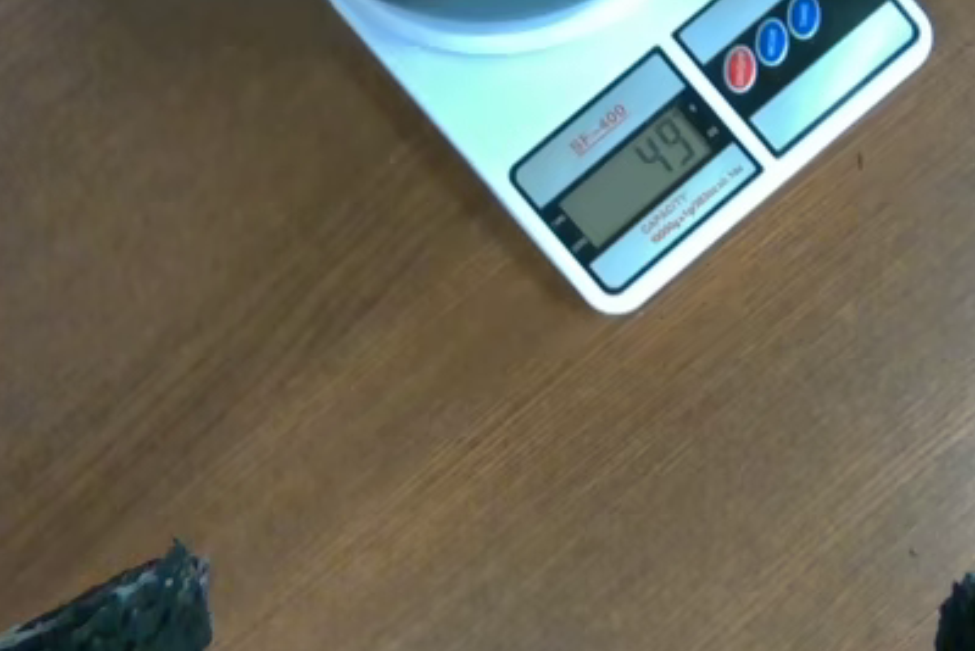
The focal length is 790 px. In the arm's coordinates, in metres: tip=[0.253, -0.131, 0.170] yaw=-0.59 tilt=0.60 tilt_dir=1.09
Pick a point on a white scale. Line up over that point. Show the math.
White scale: pixel (637, 108)
Spot straight below the gripper: (621, 500)
Offset right in the picture ≈ 0.005 m
Offset up in the picture ≈ 0.131 m
Picture right, in the arm's axes = (cos(yaw), sin(yaw)) = (cos(-0.59), sin(-0.59)) = (0.831, -0.556)
Picture up, in the arm's axes = (-sin(yaw), cos(yaw)) = (0.556, 0.831)
Move = offset right × picture right + offset up × picture up = 0.005 × (0.831, -0.556) + 0.131 × (0.556, 0.831) = (0.077, 0.106) m
New position = tip + move = (0.253, -0.131) + (0.077, 0.106) = (0.330, -0.025) m
Length of the move = √(0.077² + 0.106²) = 0.131 m
Lined up before the move (within 0.02 m)? 0.131 ≥ 0.02, so no
